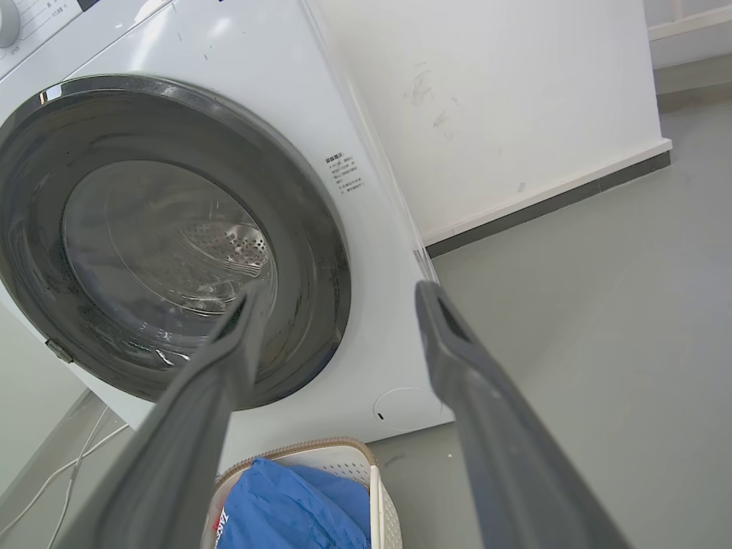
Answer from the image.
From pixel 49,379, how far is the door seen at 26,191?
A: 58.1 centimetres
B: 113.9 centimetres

B

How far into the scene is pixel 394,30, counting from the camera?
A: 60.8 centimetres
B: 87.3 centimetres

B

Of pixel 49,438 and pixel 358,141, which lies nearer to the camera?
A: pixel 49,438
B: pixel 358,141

B

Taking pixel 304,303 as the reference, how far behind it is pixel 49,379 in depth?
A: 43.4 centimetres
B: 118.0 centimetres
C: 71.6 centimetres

C

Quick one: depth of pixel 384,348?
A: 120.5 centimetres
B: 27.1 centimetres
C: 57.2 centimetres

C

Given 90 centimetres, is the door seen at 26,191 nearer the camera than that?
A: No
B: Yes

B

